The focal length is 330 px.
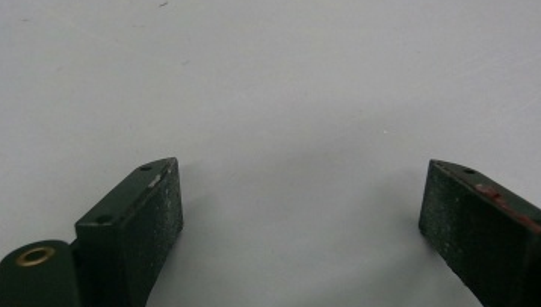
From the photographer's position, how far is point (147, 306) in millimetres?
99

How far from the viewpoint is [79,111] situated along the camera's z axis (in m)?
0.131

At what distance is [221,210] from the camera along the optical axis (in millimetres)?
111

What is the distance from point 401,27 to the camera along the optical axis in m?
0.153

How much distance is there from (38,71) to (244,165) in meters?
0.101

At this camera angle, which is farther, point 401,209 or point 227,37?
point 227,37

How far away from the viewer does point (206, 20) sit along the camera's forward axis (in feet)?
0.512

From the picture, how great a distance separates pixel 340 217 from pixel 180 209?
2.10 inches

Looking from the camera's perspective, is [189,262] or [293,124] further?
[293,124]

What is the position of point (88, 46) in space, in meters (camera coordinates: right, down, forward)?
(-0.082, -0.049, 0.148)

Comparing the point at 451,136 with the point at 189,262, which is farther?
the point at 451,136

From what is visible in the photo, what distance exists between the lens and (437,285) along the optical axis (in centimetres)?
10.0

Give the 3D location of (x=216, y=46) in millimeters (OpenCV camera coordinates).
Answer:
(-24, -48, 148)

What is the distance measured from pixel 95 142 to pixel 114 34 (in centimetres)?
5.8

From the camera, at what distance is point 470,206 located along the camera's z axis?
0.241 feet

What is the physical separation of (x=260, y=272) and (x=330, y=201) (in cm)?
3.3

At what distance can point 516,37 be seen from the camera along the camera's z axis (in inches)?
5.93

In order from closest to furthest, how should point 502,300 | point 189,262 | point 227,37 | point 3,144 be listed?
point 502,300, point 189,262, point 3,144, point 227,37

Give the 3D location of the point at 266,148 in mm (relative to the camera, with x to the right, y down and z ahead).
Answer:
(-1, -2, 123)

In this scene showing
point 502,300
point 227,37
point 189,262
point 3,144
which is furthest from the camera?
point 227,37

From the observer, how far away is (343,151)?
4.80 inches

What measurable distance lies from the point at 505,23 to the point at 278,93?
0.377 feet

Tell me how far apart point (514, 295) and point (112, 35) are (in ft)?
0.559
